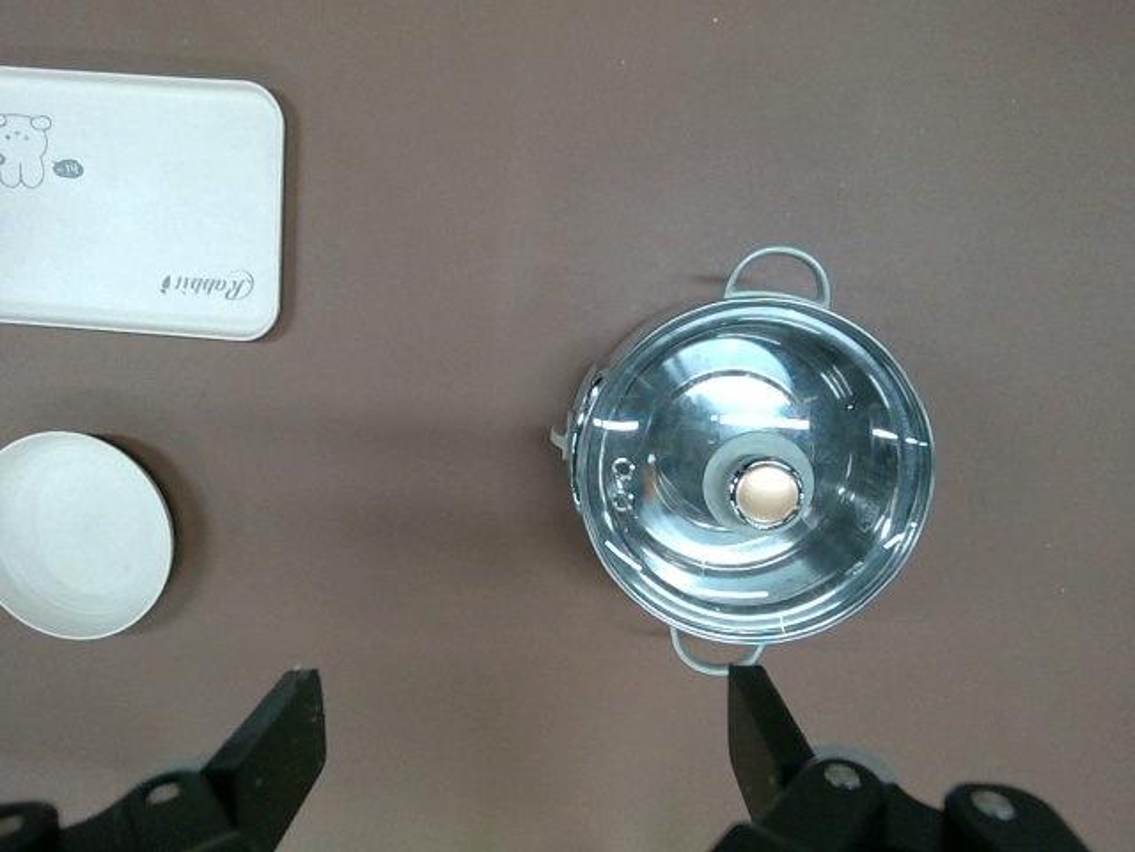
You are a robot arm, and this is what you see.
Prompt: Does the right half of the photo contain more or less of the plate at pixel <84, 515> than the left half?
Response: less

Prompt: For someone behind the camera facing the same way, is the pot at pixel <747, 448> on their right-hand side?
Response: yes

